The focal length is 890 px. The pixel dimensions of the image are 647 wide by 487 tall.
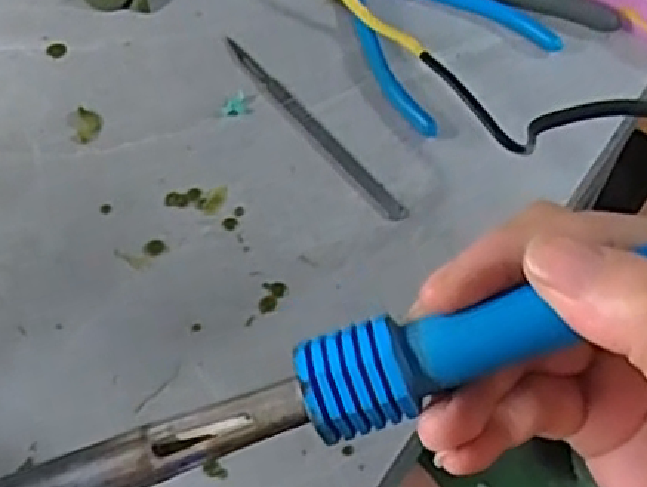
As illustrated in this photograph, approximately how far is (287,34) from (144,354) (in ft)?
0.666

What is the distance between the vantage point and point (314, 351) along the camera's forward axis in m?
0.209

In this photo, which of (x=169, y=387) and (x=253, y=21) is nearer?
(x=169, y=387)

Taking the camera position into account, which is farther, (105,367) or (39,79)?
(39,79)

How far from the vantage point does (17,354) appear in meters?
0.376

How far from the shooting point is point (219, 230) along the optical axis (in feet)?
1.361

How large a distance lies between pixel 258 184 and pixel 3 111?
0.436 feet

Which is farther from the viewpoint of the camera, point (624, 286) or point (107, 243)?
point (107, 243)

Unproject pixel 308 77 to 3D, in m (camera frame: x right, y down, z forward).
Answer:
(-0.008, -0.088, 0.472)

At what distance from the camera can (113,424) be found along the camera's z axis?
36.2 centimetres

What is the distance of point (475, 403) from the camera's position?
21.0 cm

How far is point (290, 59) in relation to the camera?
0.477 m

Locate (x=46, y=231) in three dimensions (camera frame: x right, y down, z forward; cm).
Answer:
(-12.6, -0.5, 41.0)

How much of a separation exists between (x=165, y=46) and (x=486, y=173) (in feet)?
0.598

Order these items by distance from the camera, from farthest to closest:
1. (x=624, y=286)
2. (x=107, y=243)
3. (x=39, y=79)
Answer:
(x=39, y=79) > (x=107, y=243) > (x=624, y=286)

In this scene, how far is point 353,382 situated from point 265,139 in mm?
257

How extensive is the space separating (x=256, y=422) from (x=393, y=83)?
288mm

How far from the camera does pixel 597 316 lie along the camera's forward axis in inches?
7.39

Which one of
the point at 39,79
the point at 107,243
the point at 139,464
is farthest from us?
the point at 39,79

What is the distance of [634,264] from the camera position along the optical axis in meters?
0.187

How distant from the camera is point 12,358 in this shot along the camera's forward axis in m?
0.375

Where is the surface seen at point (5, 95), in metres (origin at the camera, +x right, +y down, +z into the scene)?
(-0.159, -0.074, 0.450)

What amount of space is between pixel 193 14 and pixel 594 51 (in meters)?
0.225
